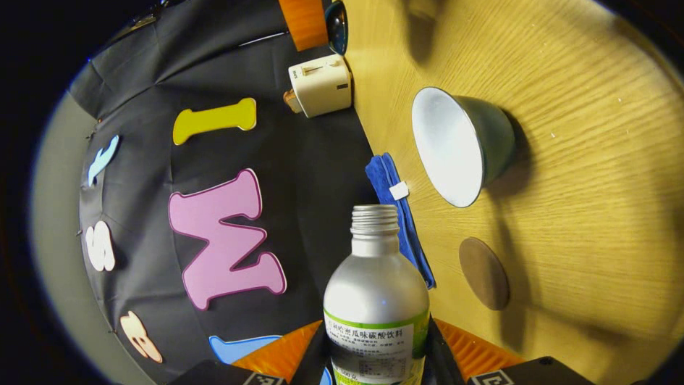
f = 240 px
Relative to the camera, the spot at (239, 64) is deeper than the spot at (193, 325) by 20.0 cm.
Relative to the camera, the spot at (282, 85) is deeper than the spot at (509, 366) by 62.8 cm.
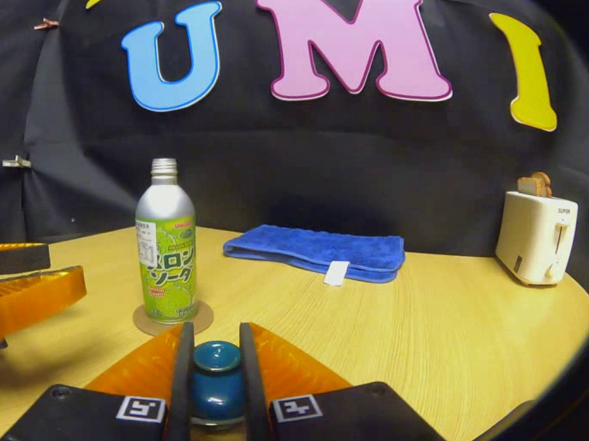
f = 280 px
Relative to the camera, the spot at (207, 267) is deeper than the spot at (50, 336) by 30.8 cm.
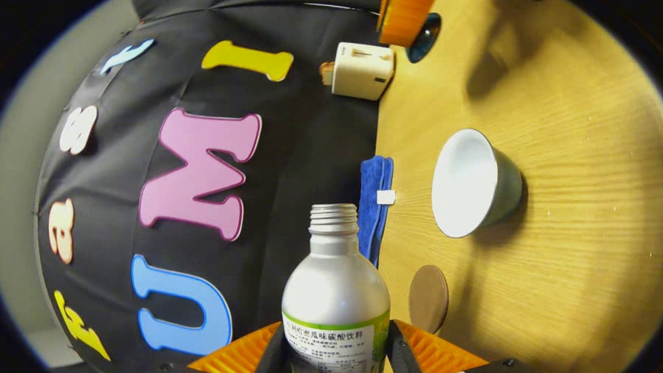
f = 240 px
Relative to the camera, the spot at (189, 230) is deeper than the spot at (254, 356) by 41.0 cm.
